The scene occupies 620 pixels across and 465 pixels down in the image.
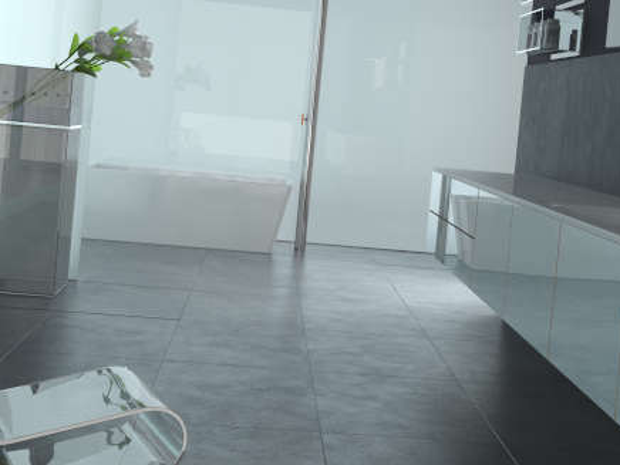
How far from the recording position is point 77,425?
4267 mm

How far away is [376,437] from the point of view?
18.1ft

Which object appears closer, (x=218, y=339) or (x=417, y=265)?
(x=218, y=339)

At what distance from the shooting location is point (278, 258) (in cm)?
1169

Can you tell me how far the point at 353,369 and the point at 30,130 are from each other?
113 inches

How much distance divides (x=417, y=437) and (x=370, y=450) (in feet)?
1.13

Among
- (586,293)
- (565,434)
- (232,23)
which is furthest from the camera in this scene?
(232,23)

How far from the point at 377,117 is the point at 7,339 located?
22.0 ft

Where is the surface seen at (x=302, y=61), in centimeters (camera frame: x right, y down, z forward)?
(-8, -176, 1297)

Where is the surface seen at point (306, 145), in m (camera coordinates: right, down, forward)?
(-0.03, -0.85, 12.31)

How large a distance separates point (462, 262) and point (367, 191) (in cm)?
627

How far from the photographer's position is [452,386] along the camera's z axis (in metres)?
6.71

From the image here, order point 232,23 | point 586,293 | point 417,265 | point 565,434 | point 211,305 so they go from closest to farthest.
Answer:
point 586,293 < point 565,434 < point 211,305 < point 417,265 < point 232,23

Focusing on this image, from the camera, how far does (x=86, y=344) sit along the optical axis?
7.04 metres

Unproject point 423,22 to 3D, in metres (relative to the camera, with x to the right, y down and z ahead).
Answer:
(1.17, -2.19, 12.97)

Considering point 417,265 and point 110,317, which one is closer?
point 110,317

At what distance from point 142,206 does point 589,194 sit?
242 inches

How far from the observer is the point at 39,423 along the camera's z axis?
14.2 ft

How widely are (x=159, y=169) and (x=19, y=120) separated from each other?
3.62 metres

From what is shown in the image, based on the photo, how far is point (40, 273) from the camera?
333 inches

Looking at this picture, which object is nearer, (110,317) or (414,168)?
(110,317)

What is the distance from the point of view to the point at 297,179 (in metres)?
13.1

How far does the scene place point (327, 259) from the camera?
11910mm
